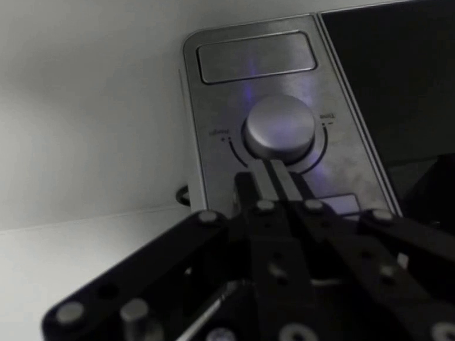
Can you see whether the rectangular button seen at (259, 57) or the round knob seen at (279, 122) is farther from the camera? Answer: The rectangular button is the farther one.
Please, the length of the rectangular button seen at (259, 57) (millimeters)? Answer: Roughly 59 millimeters.
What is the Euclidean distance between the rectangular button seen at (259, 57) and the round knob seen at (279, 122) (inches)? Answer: Approximately 2.0 inches.
